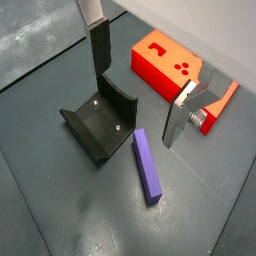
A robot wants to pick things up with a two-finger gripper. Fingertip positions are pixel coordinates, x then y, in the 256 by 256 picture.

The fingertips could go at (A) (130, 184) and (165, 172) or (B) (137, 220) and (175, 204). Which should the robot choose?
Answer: A

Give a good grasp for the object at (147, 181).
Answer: [[134, 170], [155, 163]]

